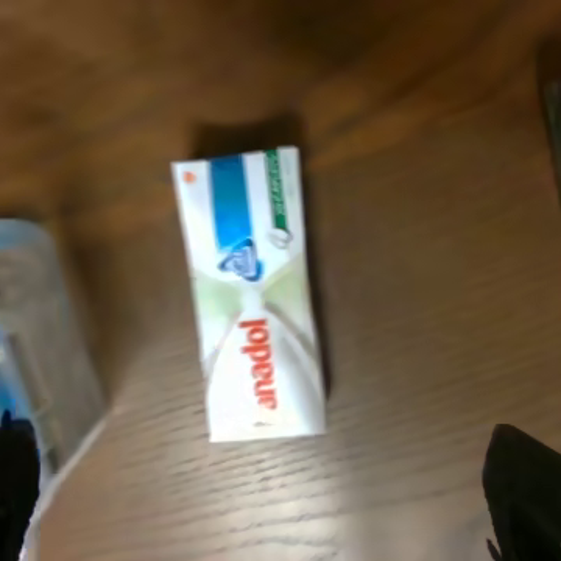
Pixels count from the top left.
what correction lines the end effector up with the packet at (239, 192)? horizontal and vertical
left: 9 millimetres, then up: 19 millimetres
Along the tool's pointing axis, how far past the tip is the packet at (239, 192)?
126 millimetres
